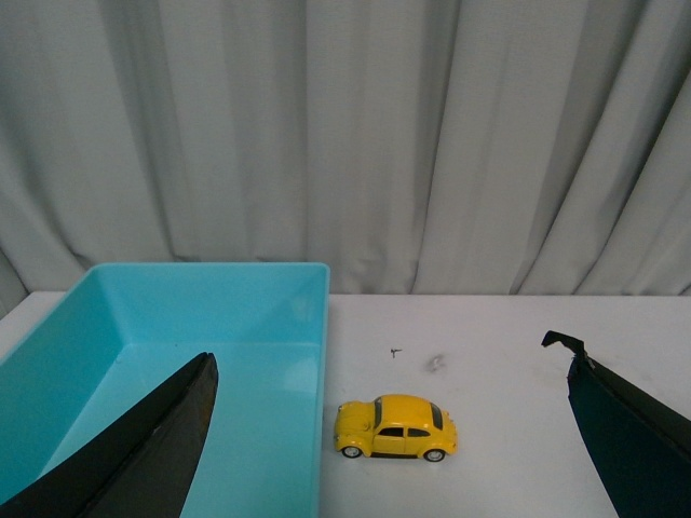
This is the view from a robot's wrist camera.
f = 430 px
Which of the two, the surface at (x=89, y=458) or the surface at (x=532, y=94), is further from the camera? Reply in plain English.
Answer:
Of the surface at (x=89, y=458) and the surface at (x=532, y=94), the more distant from the viewpoint is the surface at (x=532, y=94).
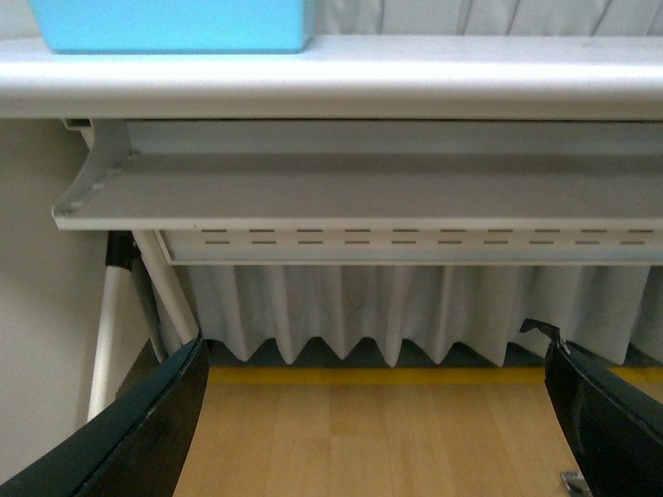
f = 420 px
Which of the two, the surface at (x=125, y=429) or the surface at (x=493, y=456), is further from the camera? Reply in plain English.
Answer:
Of the surface at (x=125, y=429) and the surface at (x=493, y=456), the more distant from the viewpoint is the surface at (x=493, y=456).
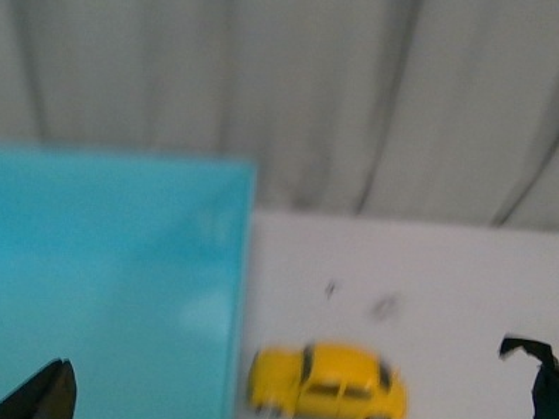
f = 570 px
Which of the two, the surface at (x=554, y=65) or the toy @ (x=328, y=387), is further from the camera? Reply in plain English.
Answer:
Of the surface at (x=554, y=65) and the toy @ (x=328, y=387), the more distant from the viewpoint is the surface at (x=554, y=65).
